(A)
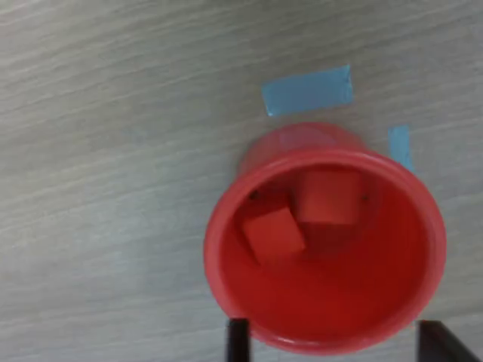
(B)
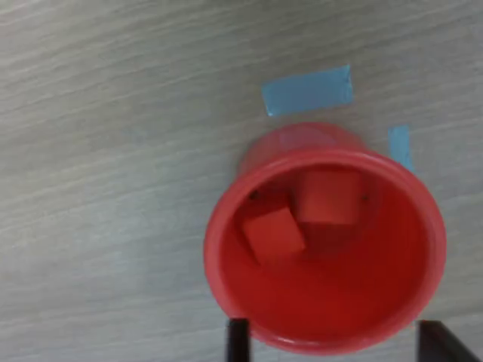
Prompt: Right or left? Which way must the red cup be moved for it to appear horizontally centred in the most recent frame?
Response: Left.

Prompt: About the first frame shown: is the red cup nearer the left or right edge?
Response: Right.

